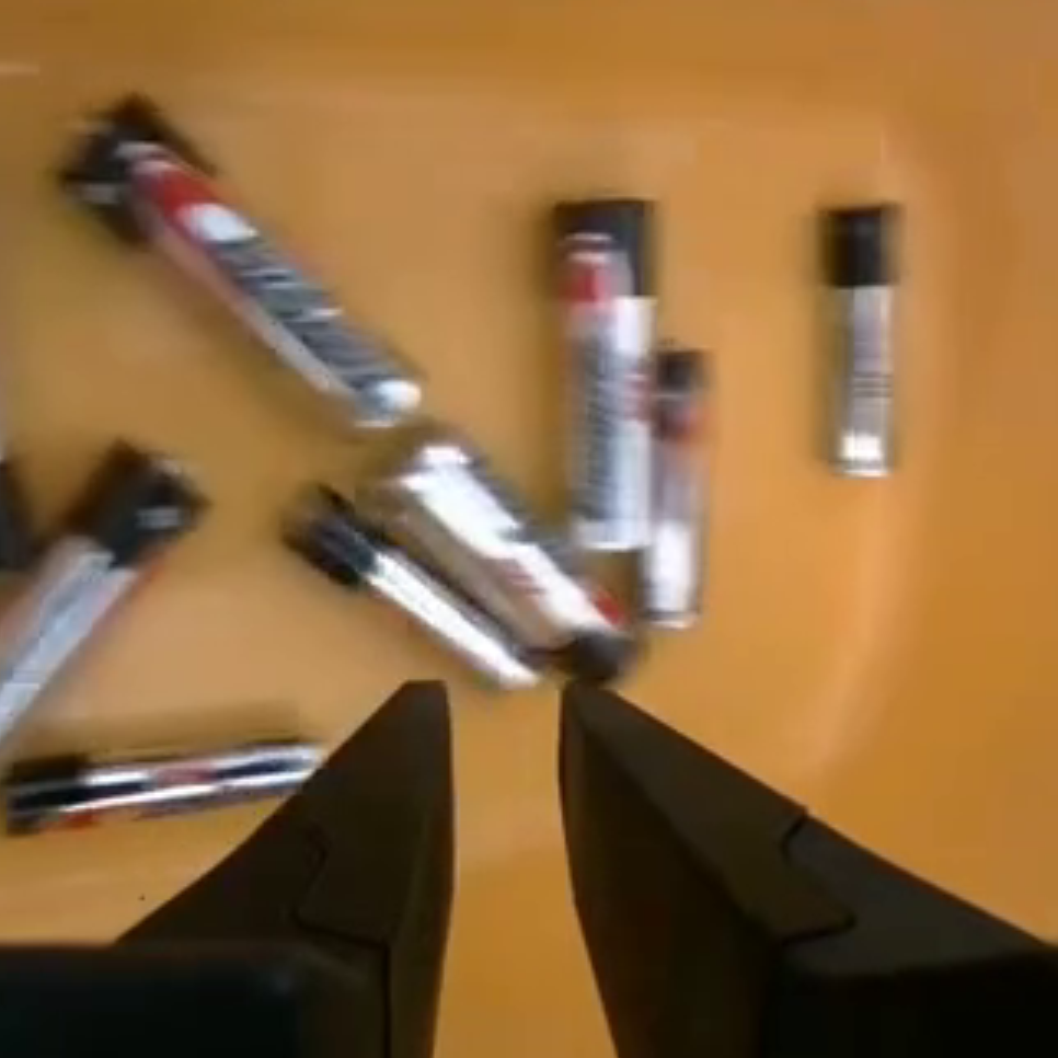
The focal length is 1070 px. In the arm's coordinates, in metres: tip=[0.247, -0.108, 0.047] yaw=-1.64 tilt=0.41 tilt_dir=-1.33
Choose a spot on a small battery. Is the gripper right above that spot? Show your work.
Small battery: pixel (855, 228)
Spot straight below the gripper: (345, 609)
Error right in the picture ≈ 0.085 m
Error up in the picture ≈ 0.056 m
Picture right, in the arm's axes = (cos(yaw), sin(yaw)) = (cos(-1.64), sin(-1.64)) = (-0.069, -0.998)
Picture up, in the arm's axes = (-sin(yaw), cos(yaw)) = (0.998, -0.069)
Move = error right × picture right + error up × picture up = 0.085 × (-0.069, -0.998) + 0.056 × (0.998, -0.069) = (0.050, -0.089) m
Target = tip + move = (0.247, -0.108) + (0.050, -0.089) = (0.297, -0.197) m
Length of the move = √(0.050² + (-0.089)²) = 0.102 m
Lined up (within 0.02 m)? 0.102 ≥ 0.02, so no
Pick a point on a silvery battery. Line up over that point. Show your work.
Silvery battery: pixel (599, 228)
Spot straight below the gripper: (345, 609)
Error right in the picture ≈ 0.036 m
Error up in the picture ≈ 0.055 m
Picture right, in the arm's axes = (cos(yaw), sin(yaw)) = (cos(-1.64), sin(-1.64)) = (-0.069, -0.998)
Picture up, in the arm's axes = (-sin(yaw), cos(yaw)) = (0.998, -0.069)
Move = error right × picture right + error up × picture up = 0.036 × (-0.069, -0.998) + 0.055 × (0.998, -0.069) = (0.052, -0.040) m
Target = tip + move = (0.247, -0.108) + (0.052, -0.040) = (0.299, -0.148) m
Length of the move = √(0.052² + (-0.040)²) = 0.066 m
Lined up before the move (within 0.02 m)? 0.066 ≥ 0.02, so no
